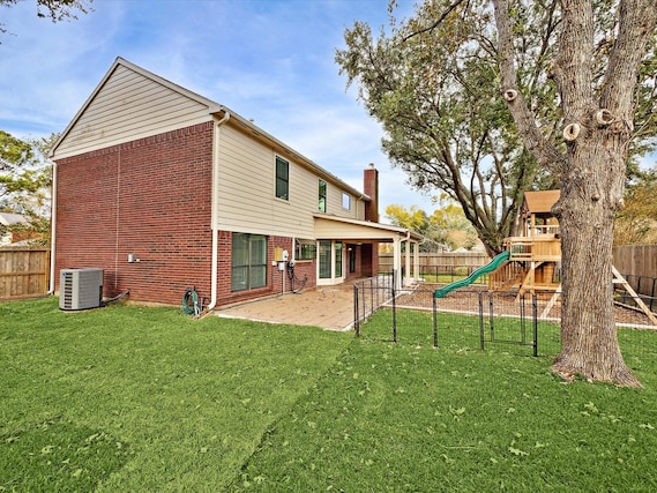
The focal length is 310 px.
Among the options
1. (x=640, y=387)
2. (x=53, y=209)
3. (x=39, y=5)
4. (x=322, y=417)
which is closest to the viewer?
(x=322, y=417)

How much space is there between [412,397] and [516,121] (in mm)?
4263

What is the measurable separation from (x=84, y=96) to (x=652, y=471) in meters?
15.7

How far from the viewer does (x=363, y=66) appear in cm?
1199

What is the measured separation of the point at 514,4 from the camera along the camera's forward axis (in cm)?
680

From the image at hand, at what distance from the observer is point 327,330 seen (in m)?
6.28

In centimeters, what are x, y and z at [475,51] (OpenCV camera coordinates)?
(498, -666, 1078)

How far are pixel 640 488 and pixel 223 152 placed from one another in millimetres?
8687

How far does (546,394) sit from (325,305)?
6.16 metres

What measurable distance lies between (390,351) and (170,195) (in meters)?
7.02

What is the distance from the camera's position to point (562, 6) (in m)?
4.35

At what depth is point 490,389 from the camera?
3.75m

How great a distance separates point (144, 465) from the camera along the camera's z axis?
2.29 metres

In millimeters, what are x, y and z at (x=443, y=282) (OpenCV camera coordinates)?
(6256, 1959, 17153)

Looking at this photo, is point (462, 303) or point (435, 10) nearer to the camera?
point (435, 10)

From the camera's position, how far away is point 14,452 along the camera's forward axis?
2413 mm

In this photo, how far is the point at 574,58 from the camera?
4.25 metres

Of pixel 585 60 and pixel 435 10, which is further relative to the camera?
pixel 435 10

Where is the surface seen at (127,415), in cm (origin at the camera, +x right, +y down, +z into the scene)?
(-201, 168, 302)

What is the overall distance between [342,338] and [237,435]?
3208 millimetres

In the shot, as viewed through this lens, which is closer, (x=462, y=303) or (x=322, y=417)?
(x=322, y=417)

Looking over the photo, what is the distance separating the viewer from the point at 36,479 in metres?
2.13

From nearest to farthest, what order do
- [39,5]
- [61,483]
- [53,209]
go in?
[61,483]
[39,5]
[53,209]
